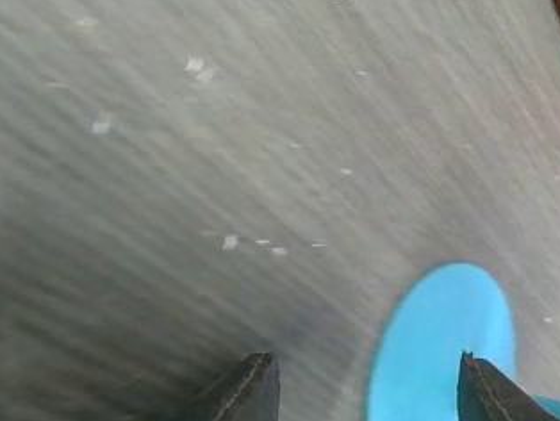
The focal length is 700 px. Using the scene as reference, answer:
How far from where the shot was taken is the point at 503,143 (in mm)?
213

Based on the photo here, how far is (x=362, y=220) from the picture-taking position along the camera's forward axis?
0.562ft

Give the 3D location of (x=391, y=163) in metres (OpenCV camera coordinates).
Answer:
(0.028, -0.012, 0.177)

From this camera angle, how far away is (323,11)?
0.520 feet

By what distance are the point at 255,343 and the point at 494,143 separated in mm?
104

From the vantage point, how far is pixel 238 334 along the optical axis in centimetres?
14.7

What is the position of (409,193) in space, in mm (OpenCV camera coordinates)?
(34, -4, 183)

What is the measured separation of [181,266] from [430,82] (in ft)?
0.29

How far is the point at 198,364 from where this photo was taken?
0.462ft

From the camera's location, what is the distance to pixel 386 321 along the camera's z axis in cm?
17.9

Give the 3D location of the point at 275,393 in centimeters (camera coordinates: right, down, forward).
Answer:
(-0.1, 3.9, 14.9)

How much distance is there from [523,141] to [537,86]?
20 millimetres

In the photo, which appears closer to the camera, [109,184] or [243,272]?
[109,184]

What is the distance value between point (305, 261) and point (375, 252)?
24 mm

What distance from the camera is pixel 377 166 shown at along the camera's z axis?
17.4cm

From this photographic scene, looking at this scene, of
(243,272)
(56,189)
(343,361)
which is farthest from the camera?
(343,361)

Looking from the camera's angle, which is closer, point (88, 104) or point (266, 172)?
point (88, 104)

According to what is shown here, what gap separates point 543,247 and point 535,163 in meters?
0.03

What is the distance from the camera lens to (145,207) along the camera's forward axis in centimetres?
13.2

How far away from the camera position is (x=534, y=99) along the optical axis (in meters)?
0.22

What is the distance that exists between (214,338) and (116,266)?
2.7cm

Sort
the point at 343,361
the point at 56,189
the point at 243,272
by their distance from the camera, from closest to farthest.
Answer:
the point at 56,189, the point at 243,272, the point at 343,361

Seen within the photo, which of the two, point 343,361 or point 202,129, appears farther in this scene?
point 343,361
